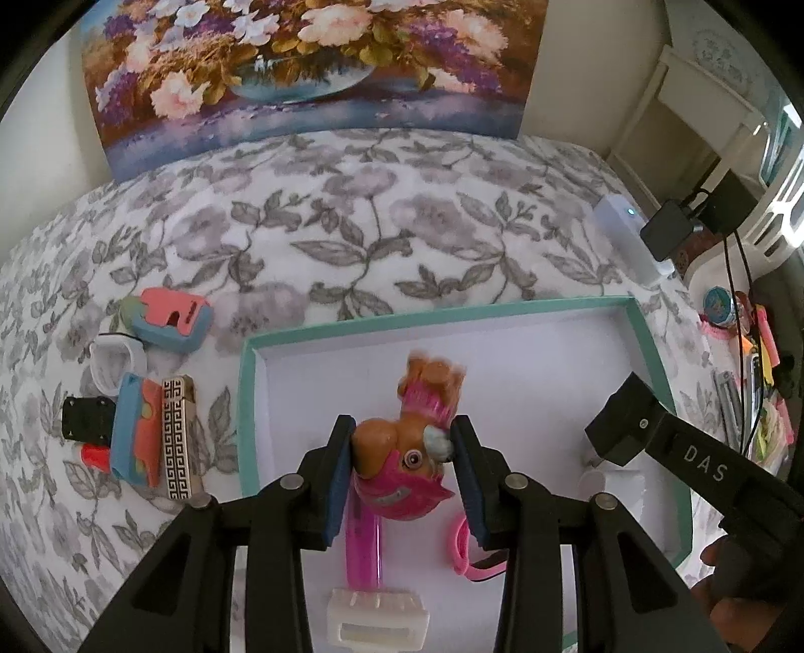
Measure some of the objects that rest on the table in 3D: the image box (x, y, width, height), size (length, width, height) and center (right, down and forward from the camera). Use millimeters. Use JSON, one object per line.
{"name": "blue and orange eraser", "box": [126, 287, 87, 66], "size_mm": [88, 40, 20], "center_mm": [-175, -8, 179]}

